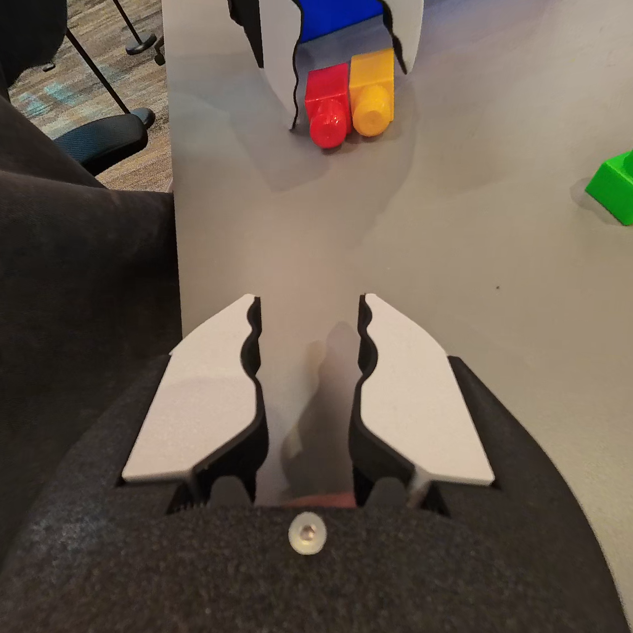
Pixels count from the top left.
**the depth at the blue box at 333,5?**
That's 30.3 cm.

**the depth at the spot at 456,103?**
That's 23.7 cm.

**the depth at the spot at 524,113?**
That's 21.7 cm.

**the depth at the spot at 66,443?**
That's 15.9 cm.

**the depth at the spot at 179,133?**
That's 30.6 cm.

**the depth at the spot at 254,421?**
That's 7.1 cm.

